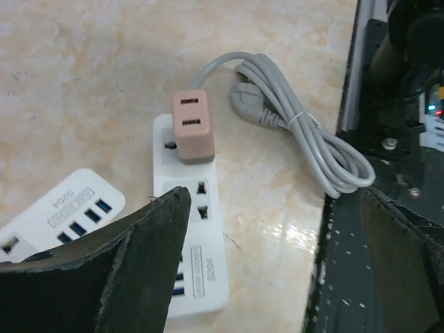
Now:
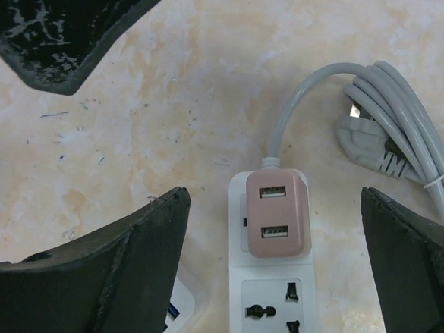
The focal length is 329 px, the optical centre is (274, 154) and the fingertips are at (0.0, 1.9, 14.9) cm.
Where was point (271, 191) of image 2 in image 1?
[189, 102]
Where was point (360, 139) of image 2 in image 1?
[246, 98]
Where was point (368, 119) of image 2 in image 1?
[251, 84]
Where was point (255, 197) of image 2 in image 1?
[177, 105]
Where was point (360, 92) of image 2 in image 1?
[247, 69]
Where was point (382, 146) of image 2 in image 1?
[261, 104]
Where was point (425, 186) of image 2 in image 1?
[289, 126]
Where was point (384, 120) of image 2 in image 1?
[262, 86]
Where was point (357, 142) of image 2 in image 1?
[244, 100]
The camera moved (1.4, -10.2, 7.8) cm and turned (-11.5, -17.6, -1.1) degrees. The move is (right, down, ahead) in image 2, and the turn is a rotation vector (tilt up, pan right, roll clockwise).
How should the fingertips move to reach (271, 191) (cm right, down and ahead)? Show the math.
Match in image 1: (189, 102)
Lens distortion: small
Without the rotation = (189, 102) rotated by (11.5, 17.6, 1.1) degrees = (292, 33)
Disparity in y = 33 − 191 = -158 px
Pixels from centre = 33 − 154 = -121 px
Depth = (focal length × move down − pixels from centre × move ahead) / disparity = (329 × (-10.2) − (-121) × 7.8) / (-158) = (-3355.8 − (-943.8)) / (-158) = -2412 / (-158) = 15.3 cm
Right of the camera = (x − centre x) × depth / focal length = (271 − 274) × 15.3 / 329 = -0.1 cm
Down from the camera = (y − centre y) × depth / focal length = (191 − 154) × 15.3 / 329 = 1.7 cm
From the fingertips = (right, down, depth) − fingertips = (-0.1, 1.7, 15.3) − (0.0, 1.9, 14.9) = (-0.1, -0.2, 0.4) cm
Would closing now pinch that exact spot? yes
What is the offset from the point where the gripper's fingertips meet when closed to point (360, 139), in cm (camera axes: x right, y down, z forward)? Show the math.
Match in image 1: (246, 98)
Lens distortion: small
Without the rotation = (246, 98) rotated by (11.5, 17.6, 1.1) degrees = (352, 24)
Disparity in y = 24 − 139 = -115 px
Pixels from centre = 24 − 154 = -130 px
Depth = (focal length × move down − pixels from centre × move ahead) / disparity = (329 × (-10.2) − (-130) × 7.8) / (-115) = (-3355.8 − (-1014)) / (-115) = -2341.8 / (-115) = 20.4 cm
Right of the camera = (x − centre x) × depth / focal length = (360 − 274) × 20.4 / 329 = 5.3 cm
Down from the camera = (y − centre y) × depth / focal length = (139 − 154) × 20.4 / 329 = -0.9 cm
From the fingertips = (right, down, depth) − fingertips = (5.3, -0.9, 20.4) − (0.0, 1.9, 14.9) = (5.3, -2.8, 5.5) cm
Would closing now pinch that exact spot? no
